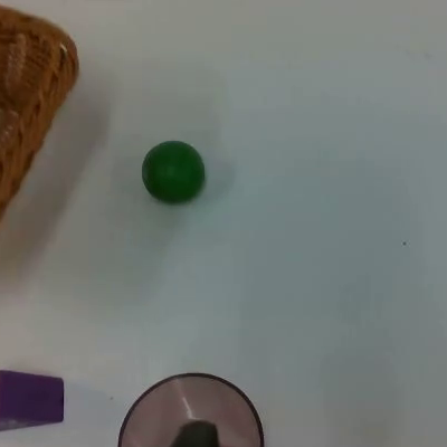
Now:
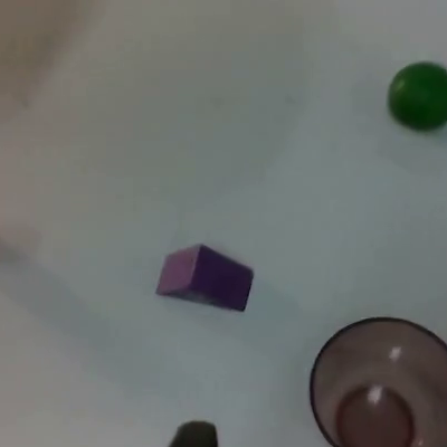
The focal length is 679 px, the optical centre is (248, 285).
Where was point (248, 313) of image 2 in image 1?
[67, 420]
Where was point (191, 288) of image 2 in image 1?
[0, 417]
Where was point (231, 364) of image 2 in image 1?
out of view
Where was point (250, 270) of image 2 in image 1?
[60, 379]
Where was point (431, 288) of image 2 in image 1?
[229, 339]
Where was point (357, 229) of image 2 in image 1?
[149, 308]
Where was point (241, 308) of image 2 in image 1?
[60, 419]
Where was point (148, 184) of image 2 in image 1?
out of view
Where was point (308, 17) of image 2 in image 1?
[52, 136]
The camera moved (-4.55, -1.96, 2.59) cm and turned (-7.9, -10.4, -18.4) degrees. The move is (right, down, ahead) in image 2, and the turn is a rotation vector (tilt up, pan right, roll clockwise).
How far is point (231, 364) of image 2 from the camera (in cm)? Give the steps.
In image 1: out of view, so can't triangulate
Estimated depth: about 41.1 cm
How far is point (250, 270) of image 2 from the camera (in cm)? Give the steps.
In image 1: (60, 379)
Lens distortion: small
With the camera's turn undone = (60, 379) rotated by (7.9, 10.4, 18.4) degrees = (182, 242)
Parallax in x = 182 - 250 = -68 px
Pixels from centre = 182 - 248 = -66 px
Depth = (focal length * move right - pixels from centre * move ahead) / parallax = (679 * (-4.55) - (-66) * 2.59) / (-68) = (-3089.45 - (-170.94)) / (-68) = -2918.51 / (-68) = 42.9 cm
